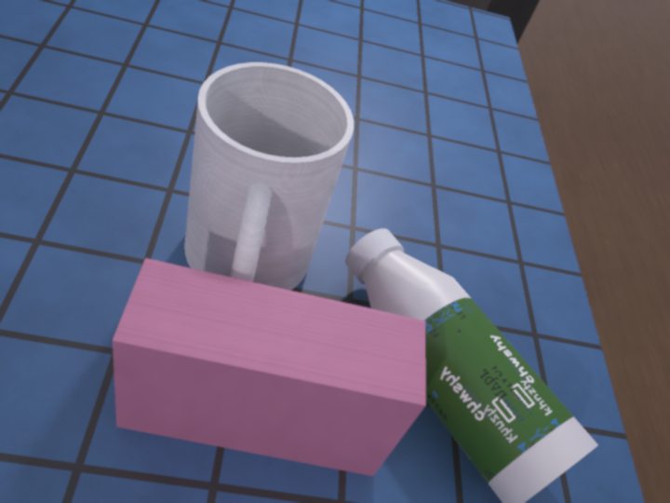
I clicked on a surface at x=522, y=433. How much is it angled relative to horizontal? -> 34°
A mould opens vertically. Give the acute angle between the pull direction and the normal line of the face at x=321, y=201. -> 89°
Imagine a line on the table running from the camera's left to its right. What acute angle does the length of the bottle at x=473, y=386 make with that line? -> 56°
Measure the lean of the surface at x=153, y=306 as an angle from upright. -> 90°
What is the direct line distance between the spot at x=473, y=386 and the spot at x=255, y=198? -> 0.126 m
